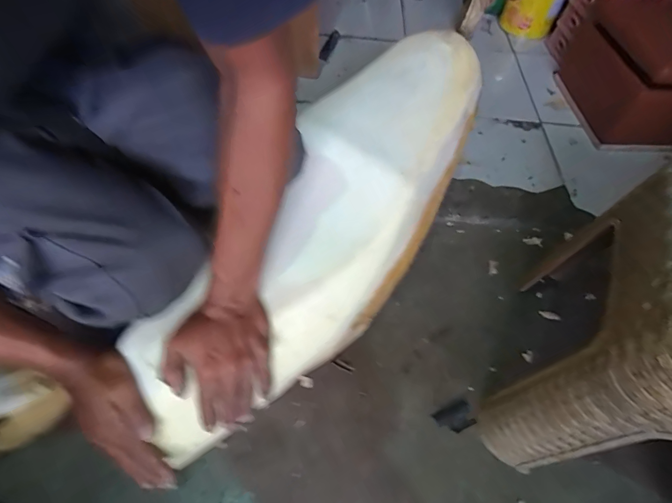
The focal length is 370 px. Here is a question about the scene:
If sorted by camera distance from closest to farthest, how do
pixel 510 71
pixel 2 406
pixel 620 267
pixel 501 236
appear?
pixel 620 267
pixel 2 406
pixel 501 236
pixel 510 71

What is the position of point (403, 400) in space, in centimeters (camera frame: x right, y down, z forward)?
(9.2, 20.5, 51.5)

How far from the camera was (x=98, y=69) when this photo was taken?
43.2 centimetres

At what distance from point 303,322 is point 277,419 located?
0.454ft

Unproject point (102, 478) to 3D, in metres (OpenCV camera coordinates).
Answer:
(-0.275, 0.268, 0.440)

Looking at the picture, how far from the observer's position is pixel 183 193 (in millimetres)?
468

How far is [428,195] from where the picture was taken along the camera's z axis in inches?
20.88

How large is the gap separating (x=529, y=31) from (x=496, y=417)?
3.407ft

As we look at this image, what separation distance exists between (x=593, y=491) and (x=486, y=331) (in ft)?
0.75

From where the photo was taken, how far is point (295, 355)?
471 mm

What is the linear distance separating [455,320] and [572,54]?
2.677ft

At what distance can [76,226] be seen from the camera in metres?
0.34

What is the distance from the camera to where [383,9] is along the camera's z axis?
3.741 ft

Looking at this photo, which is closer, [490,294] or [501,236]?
[490,294]

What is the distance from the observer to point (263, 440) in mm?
475

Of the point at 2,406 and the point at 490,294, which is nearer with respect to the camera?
the point at 2,406

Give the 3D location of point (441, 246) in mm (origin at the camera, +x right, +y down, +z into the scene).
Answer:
(189, -9, 671)

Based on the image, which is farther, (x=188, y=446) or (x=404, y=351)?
(x=404, y=351)

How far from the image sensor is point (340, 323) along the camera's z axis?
1.602 feet

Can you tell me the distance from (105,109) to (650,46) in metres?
0.88

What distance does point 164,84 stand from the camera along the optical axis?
0.46 meters

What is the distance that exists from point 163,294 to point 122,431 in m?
0.15

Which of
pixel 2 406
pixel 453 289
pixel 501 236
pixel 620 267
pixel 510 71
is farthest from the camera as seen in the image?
pixel 510 71
